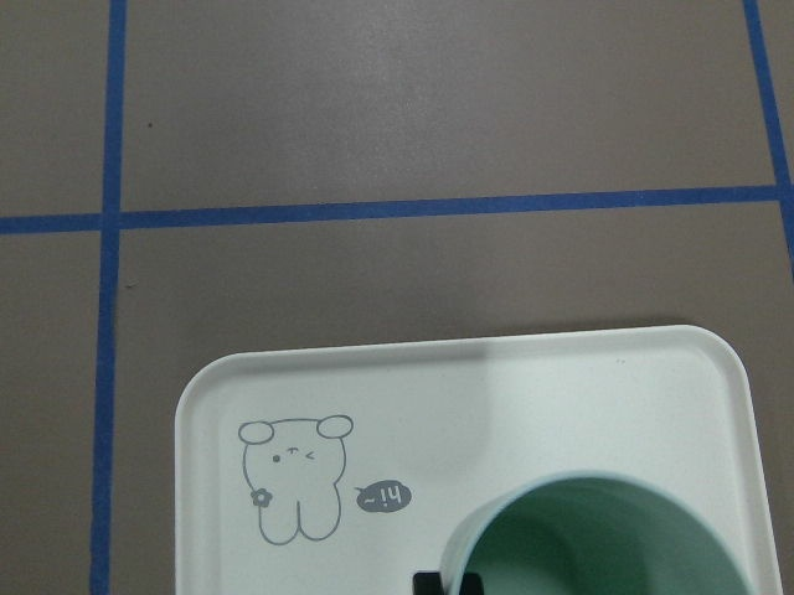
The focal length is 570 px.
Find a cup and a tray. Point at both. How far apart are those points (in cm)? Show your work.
Cup: pixel (539, 546), depth ≈ 22.8 cm
Tray: pixel (331, 465), depth ≈ 30.4 cm
Offset across the image ≈ 9.2 cm
Depth offset = 30.4 - 22.8 = 7.6 cm
Total distance = sqrt(offset across the image^2 + depth offset^2) = sqrt(9.2^2 + 7.6^2) = 11.9 cm
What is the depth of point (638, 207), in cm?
34.2
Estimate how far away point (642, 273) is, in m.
0.34
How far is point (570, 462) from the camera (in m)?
0.31
